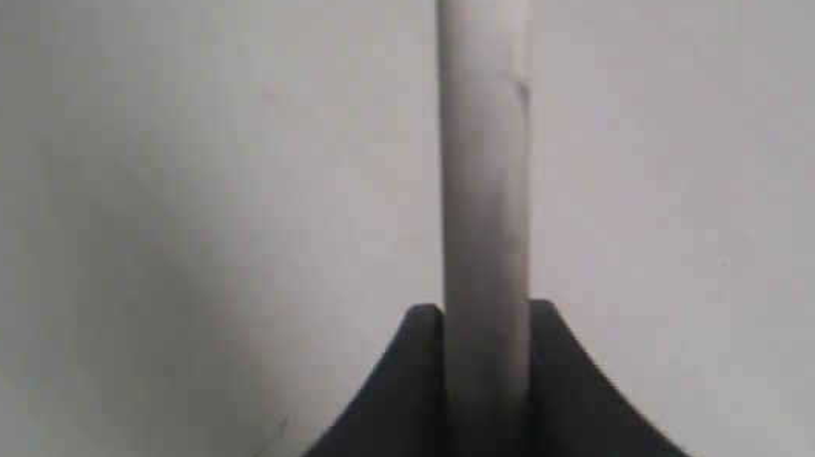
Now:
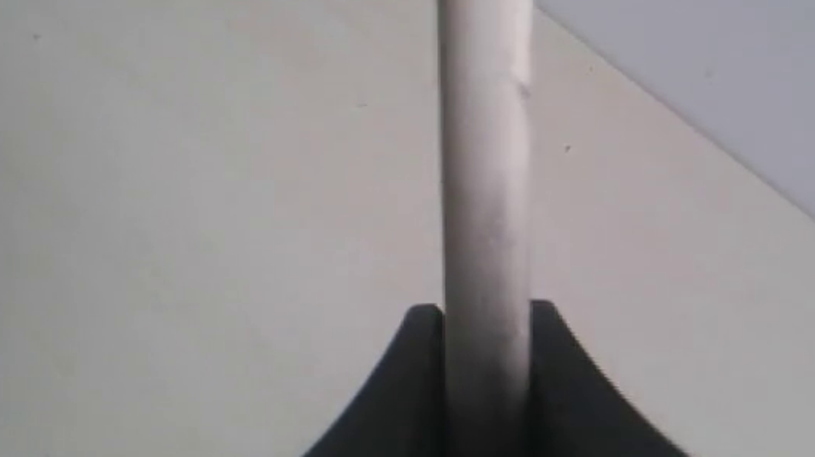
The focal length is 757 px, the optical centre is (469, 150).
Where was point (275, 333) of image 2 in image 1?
[92, 146]
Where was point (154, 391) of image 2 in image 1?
out of view
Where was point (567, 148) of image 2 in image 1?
out of view
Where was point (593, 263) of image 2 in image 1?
[628, 111]
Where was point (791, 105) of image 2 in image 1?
out of view
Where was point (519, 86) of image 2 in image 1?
moved
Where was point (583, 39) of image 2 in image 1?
out of view
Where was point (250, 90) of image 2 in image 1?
out of view
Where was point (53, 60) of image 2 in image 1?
out of view
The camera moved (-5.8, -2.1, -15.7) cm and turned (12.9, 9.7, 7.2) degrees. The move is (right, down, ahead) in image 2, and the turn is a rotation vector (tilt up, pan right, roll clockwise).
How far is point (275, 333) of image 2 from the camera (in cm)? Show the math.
Match in image 1: (92, 146)
Lens distortion: small
With the camera's turn undone = (92, 146) rotated by (-12.9, -9.7, -7.2) degrees = (-87, 392)
Shift in x = -87 - 275 = -362 px
Pixels from centre = -87 - 469 = -556 px
Depth = (focal length · move right - pixels from centre · move ahead) / shift = (757 · (-5.8) - (-556) · (-15.7)) / (-362) = (-4390.6 - 8729.2) / (-362) = -13119.8 / (-362) = 36.2 cm
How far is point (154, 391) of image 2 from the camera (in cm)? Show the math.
Match in image 1: out of view, so can't triangulate
Depth by eye ≈ 34.0 cm
